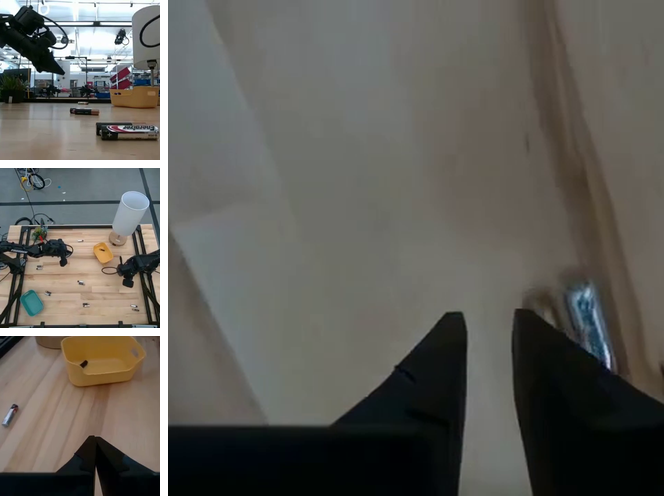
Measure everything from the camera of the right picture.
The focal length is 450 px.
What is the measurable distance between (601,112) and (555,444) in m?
0.09

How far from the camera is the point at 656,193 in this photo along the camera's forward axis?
125 mm

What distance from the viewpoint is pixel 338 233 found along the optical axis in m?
0.14

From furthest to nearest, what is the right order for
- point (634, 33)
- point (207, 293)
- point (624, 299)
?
point (207, 293), point (624, 299), point (634, 33)

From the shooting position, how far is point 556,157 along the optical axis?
0.13 meters

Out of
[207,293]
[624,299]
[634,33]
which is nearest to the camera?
[634,33]

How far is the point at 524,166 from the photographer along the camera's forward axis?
129 millimetres

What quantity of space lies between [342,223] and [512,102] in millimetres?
63

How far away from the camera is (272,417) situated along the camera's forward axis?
173 millimetres

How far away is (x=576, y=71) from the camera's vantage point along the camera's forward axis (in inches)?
4.69

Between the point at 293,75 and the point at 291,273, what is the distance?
0.205 ft

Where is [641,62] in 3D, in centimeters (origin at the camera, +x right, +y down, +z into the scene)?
(6.0, -4.9, 11.6)

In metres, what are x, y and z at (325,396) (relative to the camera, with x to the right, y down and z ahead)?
(-0.033, 0.054, 0.166)

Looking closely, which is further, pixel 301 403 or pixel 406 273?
pixel 301 403

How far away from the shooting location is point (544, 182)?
0.13 metres

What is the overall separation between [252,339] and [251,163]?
0.06 metres

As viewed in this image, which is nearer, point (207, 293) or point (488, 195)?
point (488, 195)

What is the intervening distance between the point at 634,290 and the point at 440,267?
60 mm

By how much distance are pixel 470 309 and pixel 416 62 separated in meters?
0.08

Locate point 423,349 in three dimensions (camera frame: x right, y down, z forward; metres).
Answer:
(0.001, 0.018, 0.082)

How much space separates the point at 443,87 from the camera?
12.6 cm

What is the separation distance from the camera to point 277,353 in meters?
0.16
